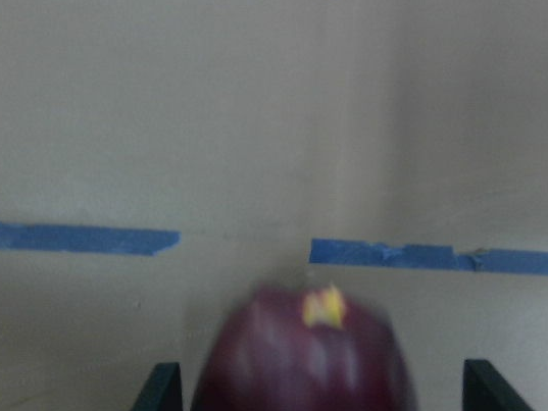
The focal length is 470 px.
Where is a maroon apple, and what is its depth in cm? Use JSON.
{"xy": [305, 369], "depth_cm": 16.6}
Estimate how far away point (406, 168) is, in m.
0.191
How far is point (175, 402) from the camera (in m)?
0.139
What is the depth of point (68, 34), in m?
0.174
